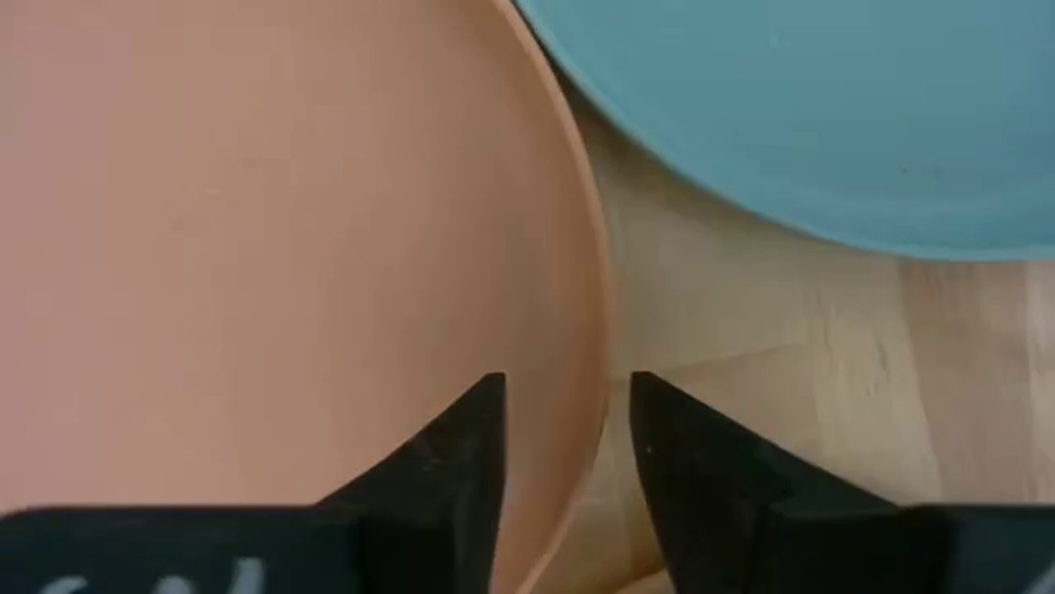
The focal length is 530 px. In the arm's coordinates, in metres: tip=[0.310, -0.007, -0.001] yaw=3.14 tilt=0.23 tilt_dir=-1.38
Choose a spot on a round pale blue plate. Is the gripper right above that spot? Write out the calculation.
Round pale blue plate: pixel (825, 114)
Spot straight below the gripper: (573, 379)
Gap right in the picture ≈ 0.052 m
Gap up in the picture ≈ 0.056 m
Picture right, in the arm's axes = (cos(yaw), sin(yaw)) = (cos(3.14), sin(3.14)) = (-1.000, 0.002)
Picture up, in the arm's axes = (-sin(yaw), cos(yaw)) = (-0.002, -1.000)
Move = gap right × picture right + gap up × picture up = 0.052 × (-1.000, 0.002) + 0.056 × (-0.002, -1.000) = (-0.052, -0.056) m
New position = tip + move = (0.310, -0.007) + (-0.052, -0.056) = (0.258, -0.063) m
Distance to move = √((-0.052)² + (-0.056)²) = 0.076 m
Lined up (within 0.02 m)? 0.076 ≥ 0.02, so no
